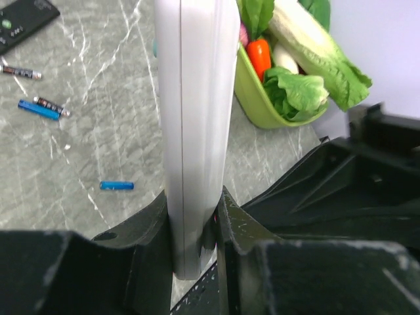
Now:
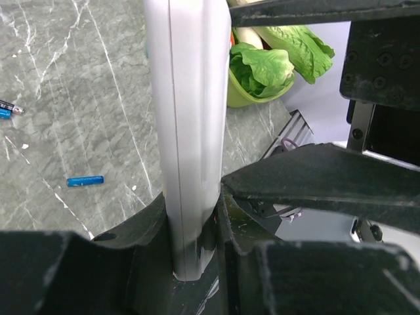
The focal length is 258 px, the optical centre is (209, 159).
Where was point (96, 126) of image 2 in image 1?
[132, 134]
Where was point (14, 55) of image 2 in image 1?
[68, 63]
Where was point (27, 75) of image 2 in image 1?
[77, 82]
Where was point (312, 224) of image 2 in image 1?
hidden
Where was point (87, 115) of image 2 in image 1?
[125, 123]
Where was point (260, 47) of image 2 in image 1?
[295, 72]
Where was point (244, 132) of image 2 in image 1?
[272, 154]
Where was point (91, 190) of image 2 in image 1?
[121, 195]
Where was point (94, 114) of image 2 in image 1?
[132, 123]
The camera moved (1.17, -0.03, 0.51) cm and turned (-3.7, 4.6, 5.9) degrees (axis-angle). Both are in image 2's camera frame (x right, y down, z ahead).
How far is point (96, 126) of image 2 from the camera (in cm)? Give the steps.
Same point in image 1: (132, 134)
Lens distortion: small
Without the rotation = (132, 134) rotated by (3.7, -4.6, -5.9) degrees = (105, 126)
Parallax in x = 105 − 96 = 9 px, too small to triangulate
Depth ≈ 36.5 cm
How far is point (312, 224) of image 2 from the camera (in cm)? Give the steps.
Same point in image 1: hidden, so can't triangulate
Depth ≈ 63.7 cm
